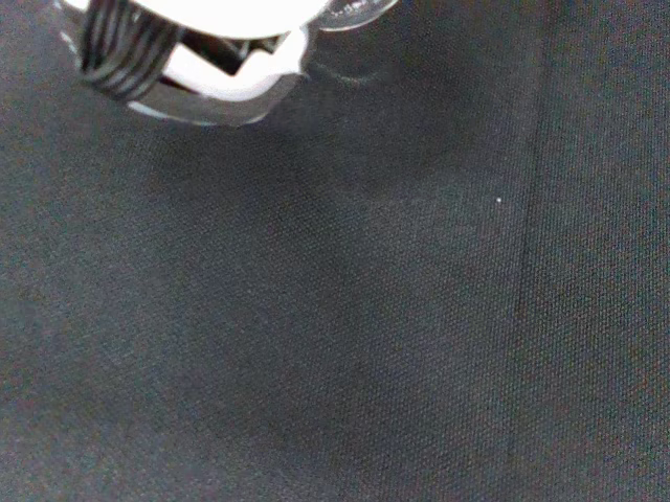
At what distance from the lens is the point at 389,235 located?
131 mm

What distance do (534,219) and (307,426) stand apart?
6.4 cm

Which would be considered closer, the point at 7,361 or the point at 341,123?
the point at 7,361

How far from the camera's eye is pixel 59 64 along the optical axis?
0.14m

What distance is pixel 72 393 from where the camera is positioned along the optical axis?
0.12 meters

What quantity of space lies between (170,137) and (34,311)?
0.04m

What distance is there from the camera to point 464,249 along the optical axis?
0.13m

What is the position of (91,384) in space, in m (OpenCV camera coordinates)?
(-0.044, 0.024, 0.116)

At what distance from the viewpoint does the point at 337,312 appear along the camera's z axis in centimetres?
12.4

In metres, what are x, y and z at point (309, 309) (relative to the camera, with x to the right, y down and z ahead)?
(-0.006, 0.011, 0.124)

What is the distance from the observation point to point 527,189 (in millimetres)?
137

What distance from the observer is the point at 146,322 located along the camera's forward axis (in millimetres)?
120

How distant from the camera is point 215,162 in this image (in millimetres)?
133

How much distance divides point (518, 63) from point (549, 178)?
3.0cm

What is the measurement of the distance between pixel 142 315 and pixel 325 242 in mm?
38

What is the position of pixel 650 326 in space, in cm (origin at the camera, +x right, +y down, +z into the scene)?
(6.2, 1.5, 12.9)

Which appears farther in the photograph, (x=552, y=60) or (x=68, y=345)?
(x=552, y=60)

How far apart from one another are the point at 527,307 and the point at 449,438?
0.03m

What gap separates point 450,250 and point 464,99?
0.04 m

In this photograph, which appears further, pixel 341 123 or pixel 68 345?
pixel 341 123

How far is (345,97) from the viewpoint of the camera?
0.465 ft
